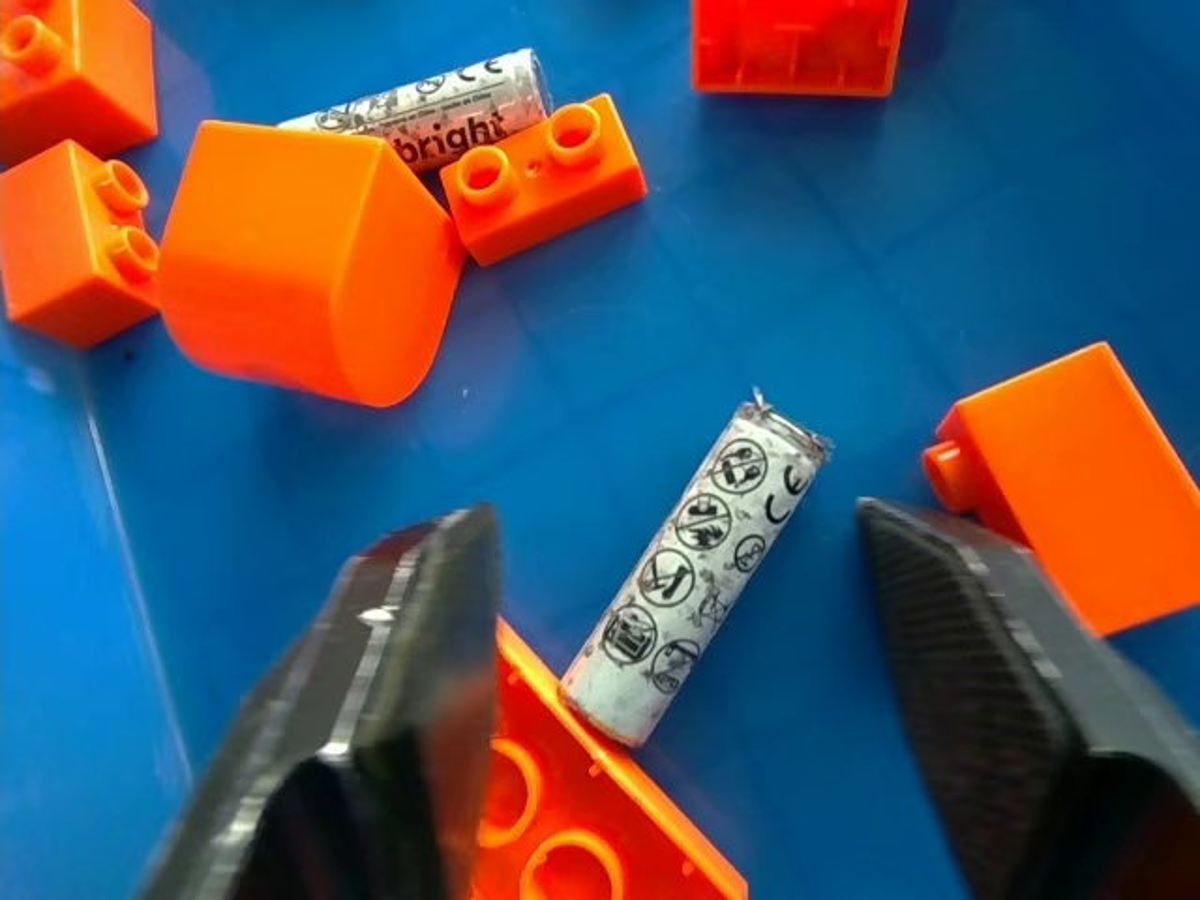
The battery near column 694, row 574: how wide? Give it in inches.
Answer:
About 0.5 in.
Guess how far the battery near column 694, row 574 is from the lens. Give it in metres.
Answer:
About 0.096 m.
